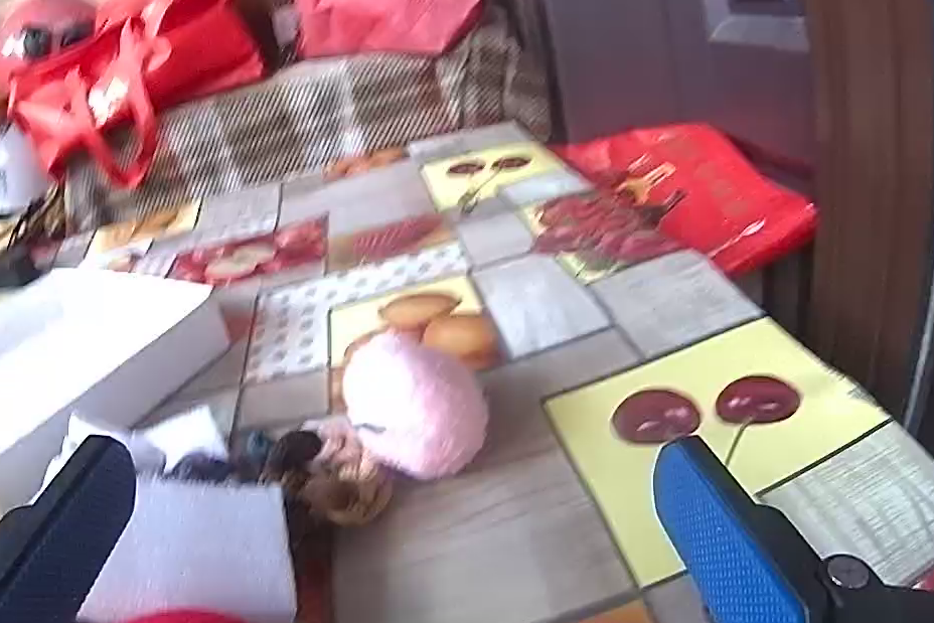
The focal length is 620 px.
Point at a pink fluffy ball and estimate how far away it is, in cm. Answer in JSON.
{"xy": [415, 402], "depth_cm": 23.4}
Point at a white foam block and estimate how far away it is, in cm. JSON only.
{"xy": [191, 547], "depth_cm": 18.3}
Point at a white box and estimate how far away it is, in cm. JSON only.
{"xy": [91, 342], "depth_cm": 45.8}
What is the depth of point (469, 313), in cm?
37.1
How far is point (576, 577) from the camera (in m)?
0.185
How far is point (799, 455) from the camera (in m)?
0.192
